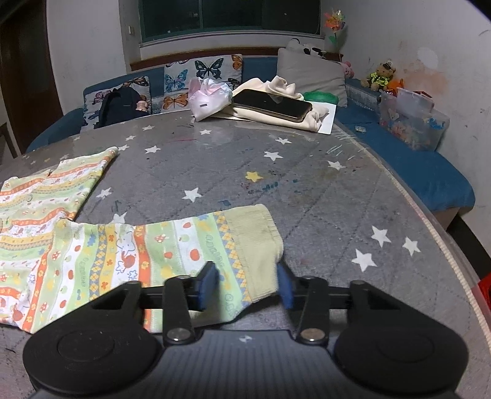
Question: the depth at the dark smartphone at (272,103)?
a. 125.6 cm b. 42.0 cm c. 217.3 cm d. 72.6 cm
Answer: b.

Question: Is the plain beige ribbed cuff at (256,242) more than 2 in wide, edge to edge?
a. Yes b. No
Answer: b.

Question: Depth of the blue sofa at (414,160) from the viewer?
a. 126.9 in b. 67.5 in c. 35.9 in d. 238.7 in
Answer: c.

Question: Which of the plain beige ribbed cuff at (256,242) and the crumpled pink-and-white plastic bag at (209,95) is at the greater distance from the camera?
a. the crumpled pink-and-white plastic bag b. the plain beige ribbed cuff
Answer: a.

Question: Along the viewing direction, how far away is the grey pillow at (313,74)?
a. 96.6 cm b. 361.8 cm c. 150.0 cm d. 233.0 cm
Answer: c.

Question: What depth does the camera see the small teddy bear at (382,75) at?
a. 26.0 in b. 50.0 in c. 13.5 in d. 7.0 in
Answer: b.

